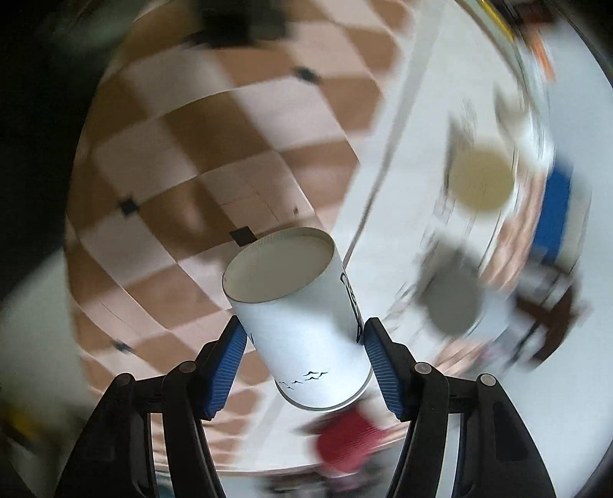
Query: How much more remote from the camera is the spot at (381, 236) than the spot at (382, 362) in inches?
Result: 4.2in
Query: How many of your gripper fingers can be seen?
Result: Two
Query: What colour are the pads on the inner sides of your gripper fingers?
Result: The pads are blue.
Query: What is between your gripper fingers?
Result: A white cup is between the gripper fingers.
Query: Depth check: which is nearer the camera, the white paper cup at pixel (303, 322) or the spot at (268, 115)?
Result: the white paper cup at pixel (303, 322)
